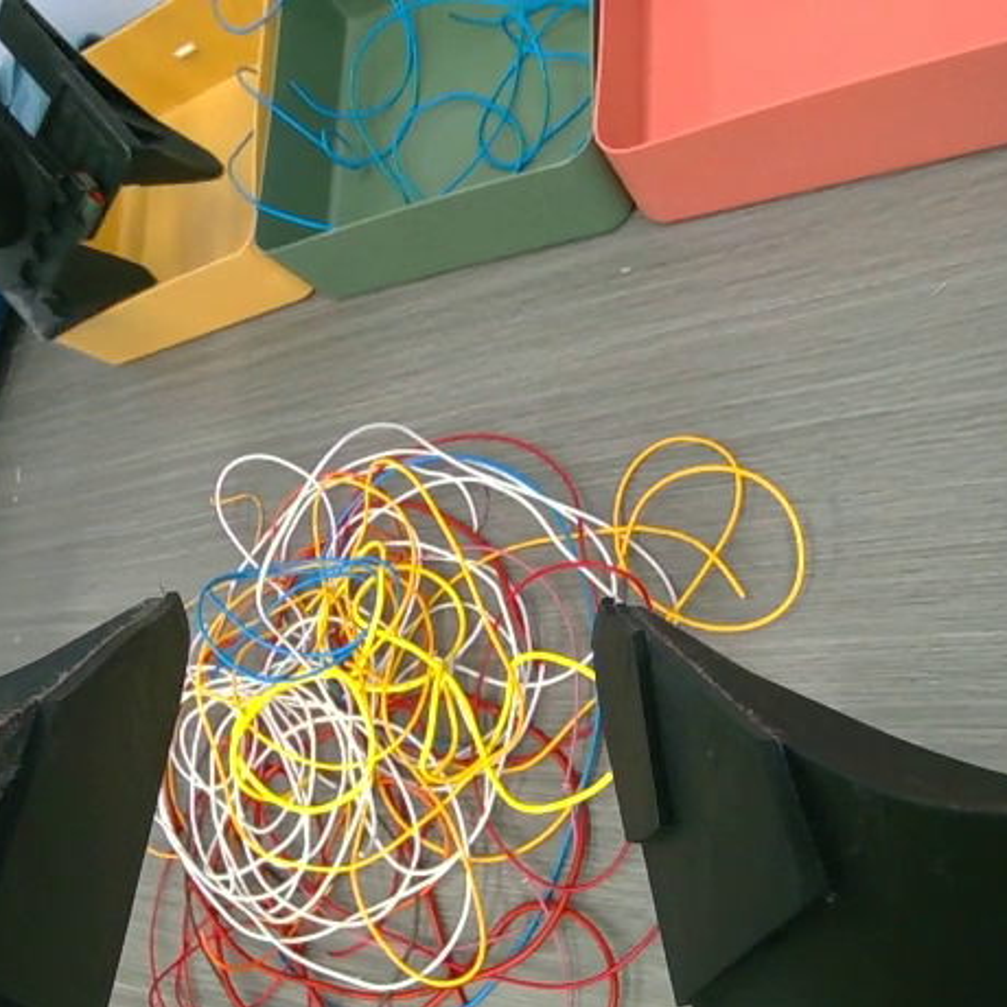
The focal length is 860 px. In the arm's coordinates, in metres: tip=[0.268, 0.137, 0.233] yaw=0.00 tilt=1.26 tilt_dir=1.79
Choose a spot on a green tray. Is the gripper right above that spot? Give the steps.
Green tray: at (386, 241)
Where the gripper would land: (714, 724)
Error right in the image ≈ -0.117 m
Error up in the image ≈ 0.225 m
Image right, in the arm's axes = (cos(yaw), sin(yaw)) = (cos(0.00), sin(0.00)) = (1.000, 0.000)
Image up, in the arm's axes = (-sin(yaw), cos(yaw)) = (0.000, 1.000)
Move = error right × image right + error up × image up = -0.117 × (1.000, 0.000) + 0.225 × (0.000, 1.000) = (-0.117, 0.225) m
Goal = tip + move = (0.268, 0.137) + (-0.117, 0.225) = (0.151, 0.362) m
Distance to move = √((-0.117)² + 0.225²) = 0.254 m
Lined up (within 0.02 m)? 0.254 ≥ 0.02, so no
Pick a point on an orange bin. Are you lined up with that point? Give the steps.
Orange bin: at (994, 75)
Where the gripper would land: (714, 724)
Error right in the image ≈ 0.123 m
Error up in the image ≈ 0.199 m
Image right, in the arm's axes = (cos(yaw), sin(yaw)) = (cos(0.00), sin(0.00)) = (1.000, 0.000)
Image up, in the arm's axes = (-sin(yaw), cos(yaw)) = (0.000, 1.000)
Move = error right × image right + error up × image up = 0.123 × (1.000, 0.000) + 0.199 × (0.000, 1.000) = (0.123, 0.199) m
Goal = tip + move = (0.268, 0.137) + (0.123, 0.199) = (0.391, 0.336) m
Distance to move = √(0.123² + 0.199²) = 0.234 m
Lined up (within 0.02 m)? 0.234 ≥ 0.02, so no
